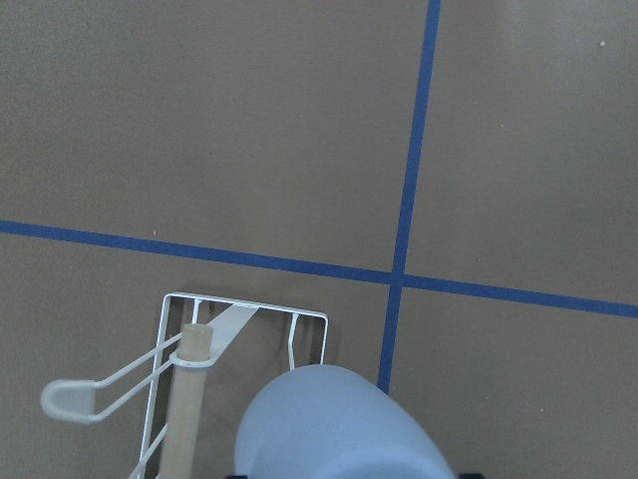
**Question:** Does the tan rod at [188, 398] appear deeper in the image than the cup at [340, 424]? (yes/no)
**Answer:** Yes.

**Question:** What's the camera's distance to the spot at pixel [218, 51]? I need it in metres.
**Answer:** The camera is 0.381 metres from the spot at pixel [218, 51].

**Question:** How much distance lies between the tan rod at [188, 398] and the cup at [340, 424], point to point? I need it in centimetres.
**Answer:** My estimate is 7.4 centimetres.

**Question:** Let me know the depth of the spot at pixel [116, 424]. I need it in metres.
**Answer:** I'd estimate 0.382 metres.

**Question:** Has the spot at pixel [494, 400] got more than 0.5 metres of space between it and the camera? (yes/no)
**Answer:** No.

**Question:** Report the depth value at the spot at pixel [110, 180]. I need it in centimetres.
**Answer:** Roughly 38.3 centimetres from the viewpoint.

